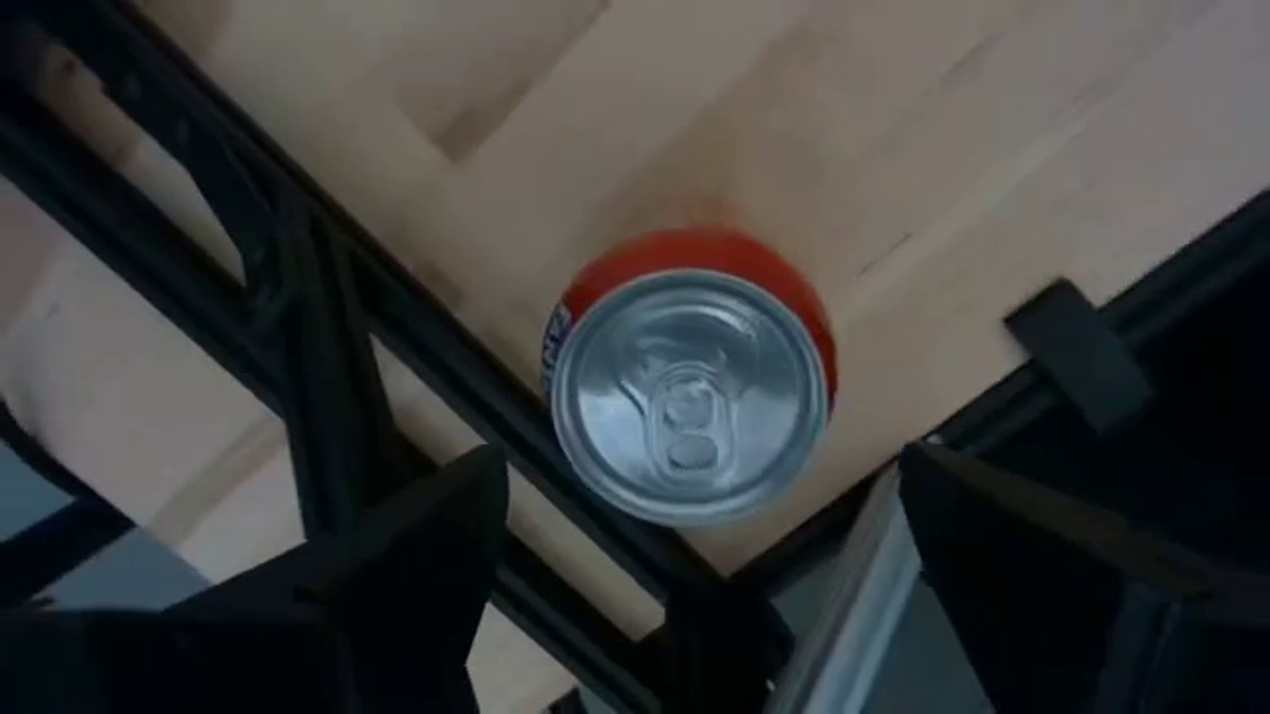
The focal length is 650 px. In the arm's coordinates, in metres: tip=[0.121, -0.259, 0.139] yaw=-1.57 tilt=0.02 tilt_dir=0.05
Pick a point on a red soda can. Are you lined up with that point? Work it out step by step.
Red soda can: at (689, 377)
Spot straight below the gripper: (690, 424)
Error right in the image ≈ 0.000 m
Error up in the image ≈ 0.010 m
Image right, in the arm's axes = (cos(yaw), sin(yaw)) = (cos(-1.57), sin(-1.57)) = (0.001, -1.000)
Image up, in the arm's axes = (-sin(yaw), cos(yaw)) = (1.000, 0.001)
Move = error right · image right + error up · image up = 0.000 · (0.001, -1.000) + 0.010 · (1.000, 0.001) = (0.010, 0.000) m
New position = tip + move = (0.121, -0.259) + (0.010, 0.000) = (0.131, -0.259) m
Length of the move = √(0.010² + 0.000²) = 0.010 m
Lined up (within 0.02 m)? 0.010 < 0.02, so yes
